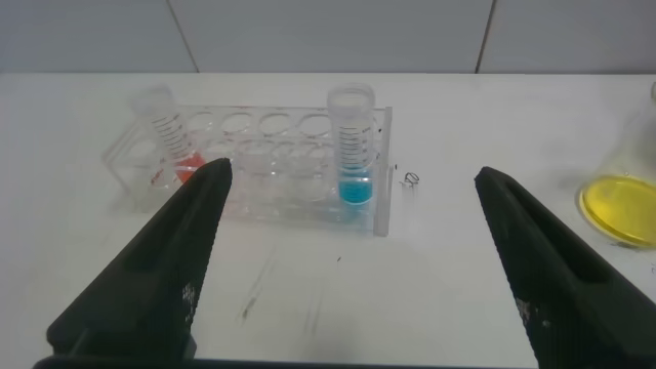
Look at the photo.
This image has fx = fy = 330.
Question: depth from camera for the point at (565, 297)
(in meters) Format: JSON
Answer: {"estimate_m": 0.074}

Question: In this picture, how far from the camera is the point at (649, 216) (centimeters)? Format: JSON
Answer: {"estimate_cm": 26.4}

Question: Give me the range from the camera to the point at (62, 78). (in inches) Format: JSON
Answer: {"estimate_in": 22.1}

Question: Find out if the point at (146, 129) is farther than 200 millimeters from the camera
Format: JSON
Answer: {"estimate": true}

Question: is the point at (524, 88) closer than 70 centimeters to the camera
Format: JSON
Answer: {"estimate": true}

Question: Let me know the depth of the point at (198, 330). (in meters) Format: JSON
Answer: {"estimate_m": 0.253}

